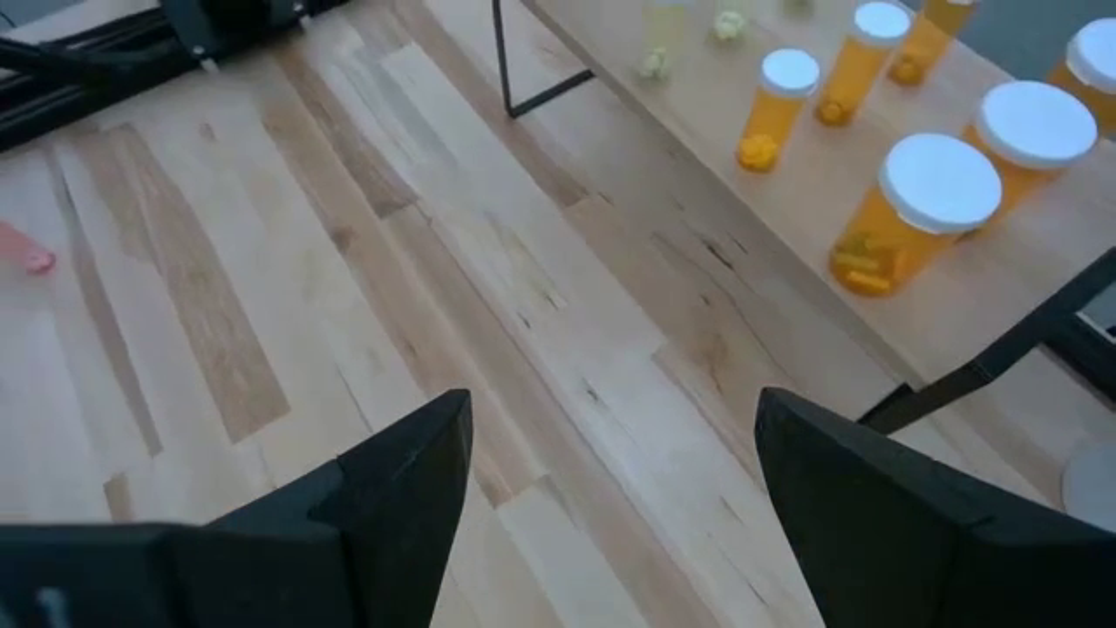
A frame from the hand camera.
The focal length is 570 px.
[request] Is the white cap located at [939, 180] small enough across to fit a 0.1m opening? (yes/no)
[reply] Yes.
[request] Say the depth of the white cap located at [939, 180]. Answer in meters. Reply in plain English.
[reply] About 0.223m.
